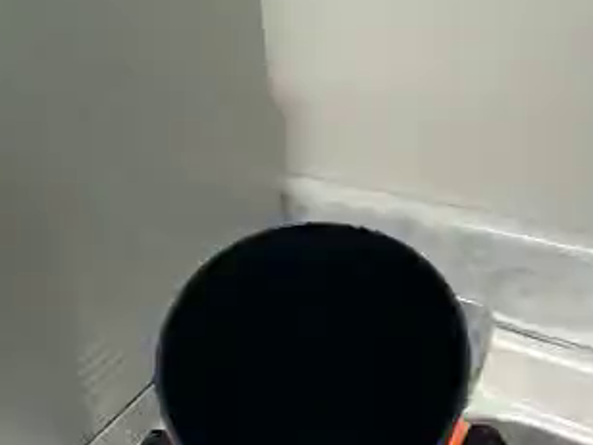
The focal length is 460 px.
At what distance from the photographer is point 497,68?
388 mm

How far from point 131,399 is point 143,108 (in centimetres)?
21.5

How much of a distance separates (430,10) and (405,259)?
1.059 ft

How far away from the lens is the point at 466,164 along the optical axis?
430mm

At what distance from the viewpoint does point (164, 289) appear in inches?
14.24

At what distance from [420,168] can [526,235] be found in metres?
0.12

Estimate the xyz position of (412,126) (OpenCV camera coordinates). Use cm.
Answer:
(10.8, -8.5, 44.3)

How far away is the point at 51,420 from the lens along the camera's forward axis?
28.6 centimetres

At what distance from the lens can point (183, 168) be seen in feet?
1.16

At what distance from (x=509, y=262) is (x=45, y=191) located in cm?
37.4

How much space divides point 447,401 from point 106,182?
0.25m

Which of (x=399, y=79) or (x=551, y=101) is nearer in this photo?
(x=551, y=101)

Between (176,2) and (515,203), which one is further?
(515,203)

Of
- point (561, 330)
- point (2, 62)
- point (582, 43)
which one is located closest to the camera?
point (2, 62)

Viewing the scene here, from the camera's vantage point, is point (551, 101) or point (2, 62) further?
point (551, 101)

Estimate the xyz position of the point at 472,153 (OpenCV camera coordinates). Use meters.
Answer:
(0.158, -0.060, 0.424)

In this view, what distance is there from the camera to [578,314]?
0.40 m

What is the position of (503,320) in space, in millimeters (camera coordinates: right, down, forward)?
(203, 95, 427)

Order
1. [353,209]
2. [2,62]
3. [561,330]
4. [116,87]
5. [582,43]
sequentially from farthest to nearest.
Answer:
1. [353,209]
2. [561,330]
3. [582,43]
4. [116,87]
5. [2,62]

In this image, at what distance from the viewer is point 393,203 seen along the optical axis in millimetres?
471

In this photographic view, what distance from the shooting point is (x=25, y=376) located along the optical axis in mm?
269

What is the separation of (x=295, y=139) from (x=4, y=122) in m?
0.31

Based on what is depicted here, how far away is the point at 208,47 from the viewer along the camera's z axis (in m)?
0.35
